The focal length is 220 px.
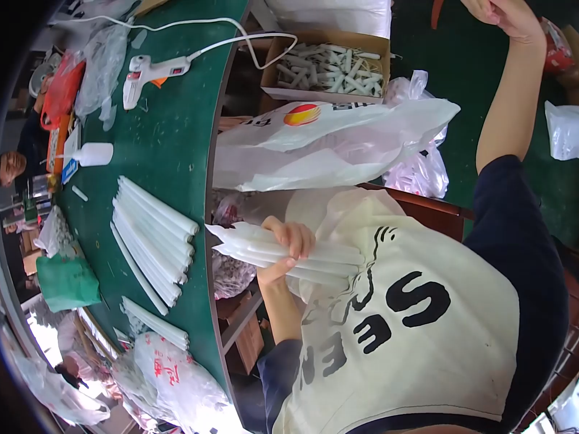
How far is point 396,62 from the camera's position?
834 millimetres

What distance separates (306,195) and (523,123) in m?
0.486

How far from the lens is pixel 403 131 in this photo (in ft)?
1.742

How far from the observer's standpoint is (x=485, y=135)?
0.191 m

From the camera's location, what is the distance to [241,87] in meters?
0.846

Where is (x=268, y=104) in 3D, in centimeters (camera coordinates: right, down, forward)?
(-7.7, -35.7, 65.1)

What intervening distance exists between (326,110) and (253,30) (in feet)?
2.491

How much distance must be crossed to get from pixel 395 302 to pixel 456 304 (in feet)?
0.197

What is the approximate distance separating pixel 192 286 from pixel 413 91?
82.3 centimetres

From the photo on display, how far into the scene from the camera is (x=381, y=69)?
1.825 ft

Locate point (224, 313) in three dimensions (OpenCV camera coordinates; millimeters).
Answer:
(-338, 471, 1004)

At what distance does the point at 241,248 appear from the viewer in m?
0.244

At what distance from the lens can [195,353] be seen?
1.349ft

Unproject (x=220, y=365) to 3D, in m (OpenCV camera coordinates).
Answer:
(-0.164, 0.320, 0.394)

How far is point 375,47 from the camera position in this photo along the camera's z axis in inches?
20.44

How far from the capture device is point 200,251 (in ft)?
1.115

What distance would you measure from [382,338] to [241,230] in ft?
0.586
